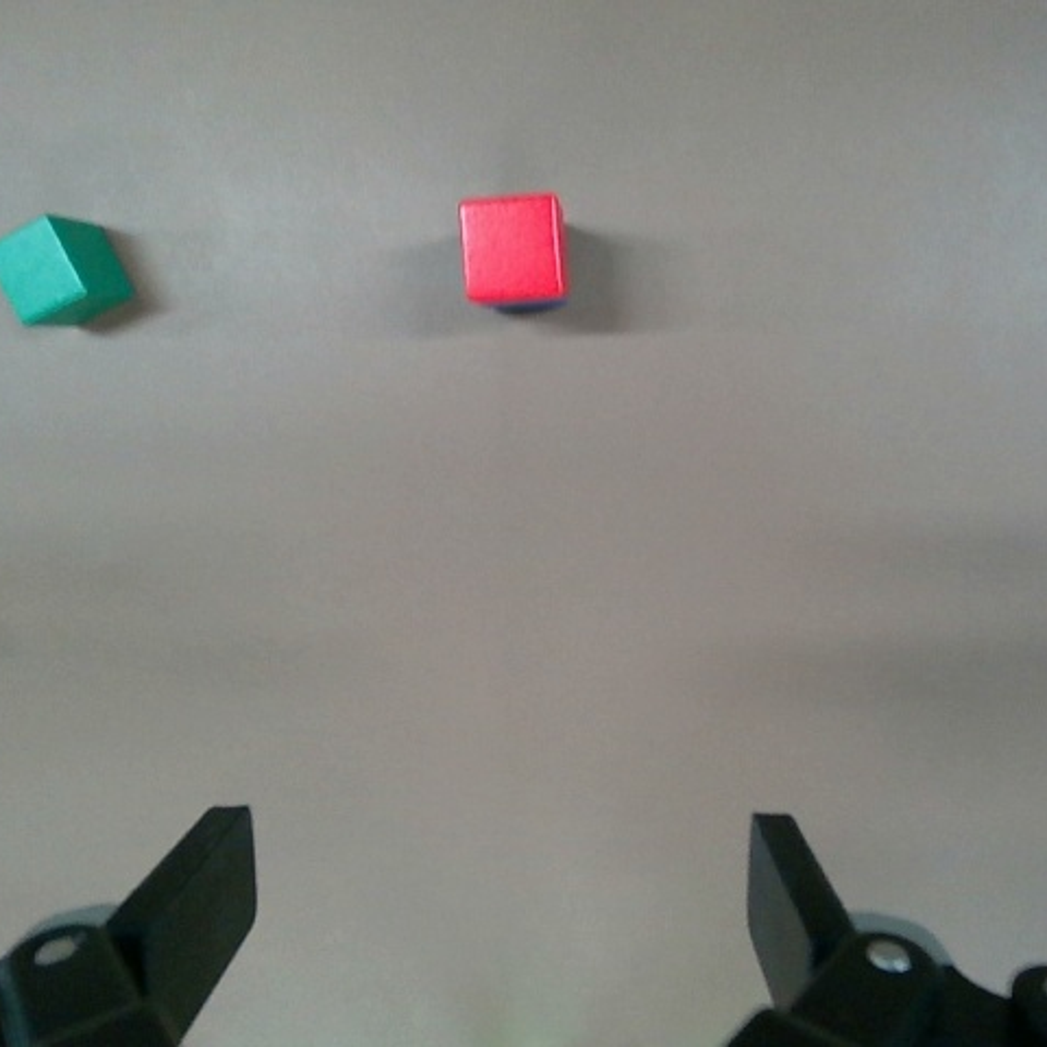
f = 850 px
Q1. Report the depth value at the red block. (Unit: m) Roughly is fine. Answer in a sentence.
A1. I'd say 0.42 m.

Q2. Confirm or deny: the red block is wider than 0.11 m. Yes or no?
A2. no

